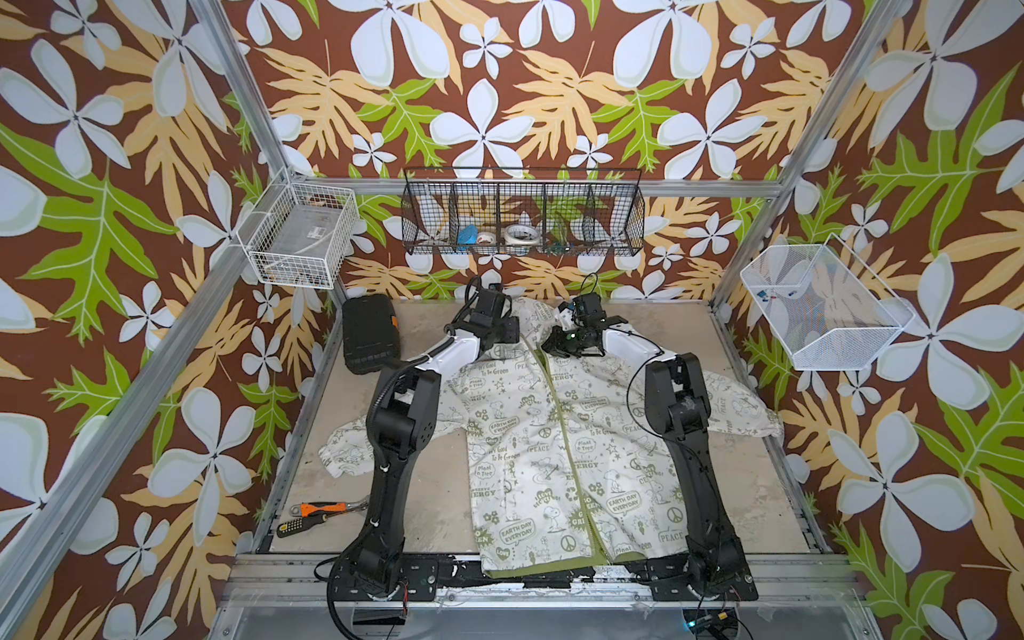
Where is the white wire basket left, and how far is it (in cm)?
(299, 232), 87.3 cm
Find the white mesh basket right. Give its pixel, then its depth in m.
(808, 292), 0.892 m
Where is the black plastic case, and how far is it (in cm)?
(369, 322), 110.6 cm
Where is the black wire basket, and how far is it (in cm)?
(529, 212), 100.3 cm
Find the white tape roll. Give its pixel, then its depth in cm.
(515, 234), 100.3 cm
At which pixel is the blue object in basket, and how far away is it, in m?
(468, 235), 0.952 m
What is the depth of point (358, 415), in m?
0.982
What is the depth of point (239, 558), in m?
0.786
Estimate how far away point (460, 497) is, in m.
0.853
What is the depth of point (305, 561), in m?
0.788
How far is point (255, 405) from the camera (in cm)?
83.5
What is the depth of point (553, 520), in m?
0.825
